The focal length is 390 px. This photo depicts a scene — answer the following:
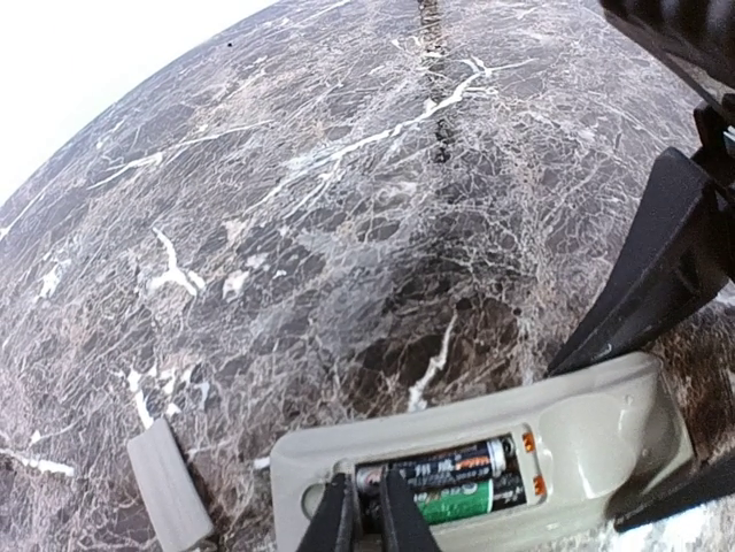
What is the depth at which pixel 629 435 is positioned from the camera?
0.287ft

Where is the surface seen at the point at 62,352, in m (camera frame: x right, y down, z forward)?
(-0.167, 0.042, 0.178)

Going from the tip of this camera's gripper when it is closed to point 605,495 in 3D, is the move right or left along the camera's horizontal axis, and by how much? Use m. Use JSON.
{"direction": "right", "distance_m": 0.065}

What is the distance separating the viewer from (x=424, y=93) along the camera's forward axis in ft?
0.77

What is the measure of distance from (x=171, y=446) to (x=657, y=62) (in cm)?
40.4

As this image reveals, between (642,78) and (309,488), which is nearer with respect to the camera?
(309,488)

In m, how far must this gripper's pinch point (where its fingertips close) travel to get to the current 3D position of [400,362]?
0.05

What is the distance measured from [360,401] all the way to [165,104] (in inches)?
13.19

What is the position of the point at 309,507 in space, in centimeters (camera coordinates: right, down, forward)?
(-1.4, 6.5, 9.9)

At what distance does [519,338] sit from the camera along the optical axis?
0.13m

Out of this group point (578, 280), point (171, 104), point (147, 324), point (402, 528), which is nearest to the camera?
point (402, 528)

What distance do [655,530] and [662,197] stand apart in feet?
0.34

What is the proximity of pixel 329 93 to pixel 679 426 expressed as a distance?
10.66 inches

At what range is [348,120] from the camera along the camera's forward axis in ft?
0.76

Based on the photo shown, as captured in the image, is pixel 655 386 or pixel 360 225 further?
pixel 360 225

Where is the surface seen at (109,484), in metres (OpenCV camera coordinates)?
(-0.107, 0.089, 0.131)

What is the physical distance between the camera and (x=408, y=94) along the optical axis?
236mm

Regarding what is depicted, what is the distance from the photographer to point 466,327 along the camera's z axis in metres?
0.14

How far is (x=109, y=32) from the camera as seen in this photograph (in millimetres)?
347

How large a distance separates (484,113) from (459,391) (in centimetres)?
16.3

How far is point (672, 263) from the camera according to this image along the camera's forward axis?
8.3 cm

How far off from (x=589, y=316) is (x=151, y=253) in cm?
21.2

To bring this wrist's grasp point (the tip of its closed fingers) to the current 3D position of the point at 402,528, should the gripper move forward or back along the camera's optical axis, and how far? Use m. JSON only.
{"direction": "back", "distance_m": 0.027}

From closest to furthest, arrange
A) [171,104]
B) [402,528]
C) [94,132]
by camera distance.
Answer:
[402,528], [171,104], [94,132]

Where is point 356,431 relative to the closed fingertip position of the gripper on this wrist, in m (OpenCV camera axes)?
(-0.003, -0.008, 0.019)

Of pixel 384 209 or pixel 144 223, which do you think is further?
pixel 144 223

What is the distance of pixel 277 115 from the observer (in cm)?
25.4
